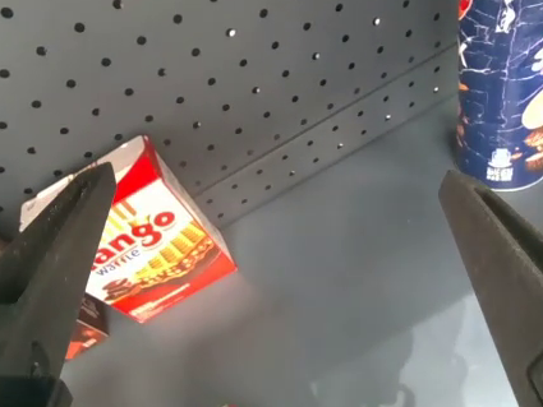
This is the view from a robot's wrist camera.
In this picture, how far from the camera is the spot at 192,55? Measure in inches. It's roughly 10.6 inches from the lens.
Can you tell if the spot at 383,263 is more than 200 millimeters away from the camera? Yes.
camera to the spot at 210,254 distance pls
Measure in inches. That's 13.0 inches.
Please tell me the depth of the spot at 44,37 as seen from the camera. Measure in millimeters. Roughly 225 millimeters from the viewpoint.
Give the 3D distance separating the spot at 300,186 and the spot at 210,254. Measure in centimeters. approx 11.1 centimeters
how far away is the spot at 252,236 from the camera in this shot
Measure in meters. The spot at 252,236 sits about 0.376 meters away.
